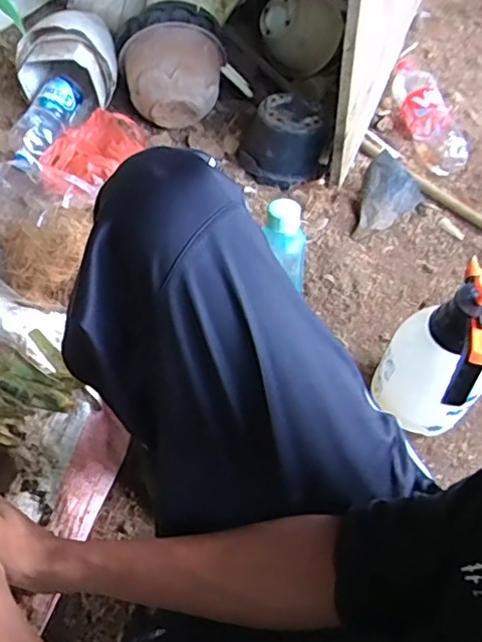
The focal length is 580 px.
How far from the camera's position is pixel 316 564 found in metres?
0.427

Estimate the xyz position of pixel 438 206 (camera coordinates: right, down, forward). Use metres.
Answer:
(0.394, -0.231, 1.181)

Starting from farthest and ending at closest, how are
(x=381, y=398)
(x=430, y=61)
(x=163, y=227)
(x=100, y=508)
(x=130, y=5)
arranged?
1. (x=430, y=61)
2. (x=130, y=5)
3. (x=381, y=398)
4. (x=100, y=508)
5. (x=163, y=227)

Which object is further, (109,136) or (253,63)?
(253,63)

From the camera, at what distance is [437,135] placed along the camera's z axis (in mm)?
1304

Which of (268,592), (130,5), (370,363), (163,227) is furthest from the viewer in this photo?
(130,5)

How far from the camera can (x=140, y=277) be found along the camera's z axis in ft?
1.315

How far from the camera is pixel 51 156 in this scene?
1104 mm

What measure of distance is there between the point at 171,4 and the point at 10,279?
654mm

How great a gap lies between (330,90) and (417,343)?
2.764 ft

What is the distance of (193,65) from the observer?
1122mm

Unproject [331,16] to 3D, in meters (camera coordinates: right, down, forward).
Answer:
(0.206, -0.696, 1.324)

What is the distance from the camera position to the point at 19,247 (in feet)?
2.784

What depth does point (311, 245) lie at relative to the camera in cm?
108.9

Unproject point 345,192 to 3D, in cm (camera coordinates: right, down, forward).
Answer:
(19.7, -24.4, 110.2)

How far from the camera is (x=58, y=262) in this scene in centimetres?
84.7

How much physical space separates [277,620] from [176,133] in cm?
101.5

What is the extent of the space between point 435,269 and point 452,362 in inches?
15.73

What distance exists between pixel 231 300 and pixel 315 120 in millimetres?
792

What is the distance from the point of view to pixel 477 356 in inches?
25.74

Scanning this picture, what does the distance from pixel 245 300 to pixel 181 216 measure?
0.074 meters

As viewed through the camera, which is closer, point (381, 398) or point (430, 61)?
point (381, 398)

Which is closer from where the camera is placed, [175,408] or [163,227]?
[163,227]
